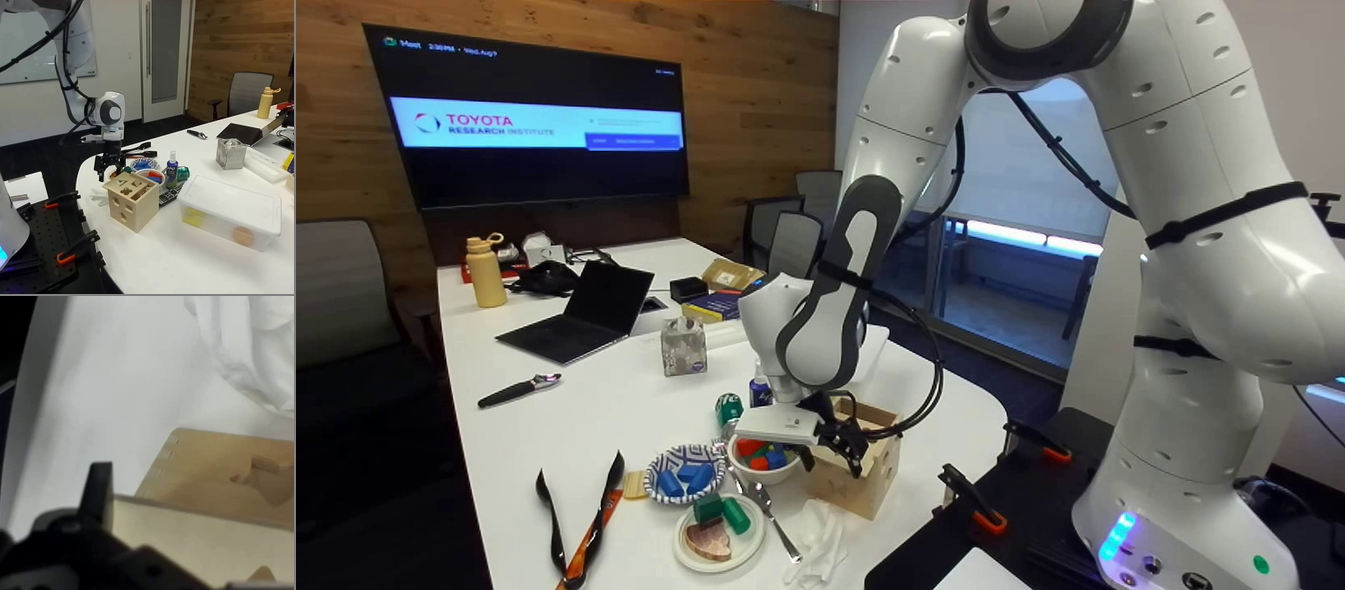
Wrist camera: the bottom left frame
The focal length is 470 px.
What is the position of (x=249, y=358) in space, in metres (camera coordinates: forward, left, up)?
(0.211, -0.047, 0.039)

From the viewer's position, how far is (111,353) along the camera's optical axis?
293 mm

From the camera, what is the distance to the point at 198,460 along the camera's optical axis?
0.27 metres

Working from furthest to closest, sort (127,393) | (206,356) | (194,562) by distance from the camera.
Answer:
1. (127,393)
2. (206,356)
3. (194,562)

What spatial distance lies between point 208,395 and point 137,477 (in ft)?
0.28

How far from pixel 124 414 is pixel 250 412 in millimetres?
83

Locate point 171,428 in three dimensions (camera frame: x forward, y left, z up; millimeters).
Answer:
(306, -16, 10)

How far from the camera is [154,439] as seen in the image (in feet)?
1.03

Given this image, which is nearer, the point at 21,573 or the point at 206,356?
the point at 21,573

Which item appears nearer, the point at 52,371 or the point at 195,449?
the point at 195,449

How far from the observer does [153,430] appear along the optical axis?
311mm

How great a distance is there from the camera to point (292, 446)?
280mm

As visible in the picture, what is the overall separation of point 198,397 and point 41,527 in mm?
188

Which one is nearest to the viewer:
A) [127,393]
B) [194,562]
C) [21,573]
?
[21,573]

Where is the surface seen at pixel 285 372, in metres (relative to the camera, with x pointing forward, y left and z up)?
(0.226, -0.067, 0.034)

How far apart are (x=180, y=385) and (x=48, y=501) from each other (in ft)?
0.50

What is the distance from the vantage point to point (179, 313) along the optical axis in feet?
0.88

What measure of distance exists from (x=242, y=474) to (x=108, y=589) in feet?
0.56

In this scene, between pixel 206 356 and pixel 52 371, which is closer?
pixel 206 356

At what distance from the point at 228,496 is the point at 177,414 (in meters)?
0.08

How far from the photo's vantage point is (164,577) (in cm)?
9.1

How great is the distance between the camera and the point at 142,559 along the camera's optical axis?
96 millimetres

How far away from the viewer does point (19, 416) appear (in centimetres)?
34.1
